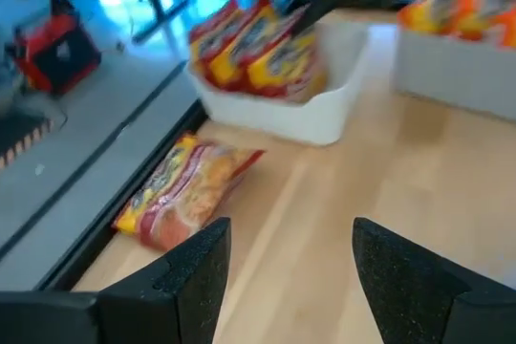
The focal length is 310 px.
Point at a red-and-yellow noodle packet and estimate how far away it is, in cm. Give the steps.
Location: (168, 210)
Edges: (142, 242), (222, 144)
Size in the image = √((222 − 142)² + (242 − 144)²) = 127 px
Actual size ≈ 12.7 cm
Distance from the camera = focal length × actual size / size in the image = 310 × 12.7 / 127 = 31.0 cm
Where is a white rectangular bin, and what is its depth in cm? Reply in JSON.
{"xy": [484, 77], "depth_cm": 32.1}
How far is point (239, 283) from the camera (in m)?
0.275
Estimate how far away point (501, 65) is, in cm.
30.3
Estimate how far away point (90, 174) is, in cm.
166.4
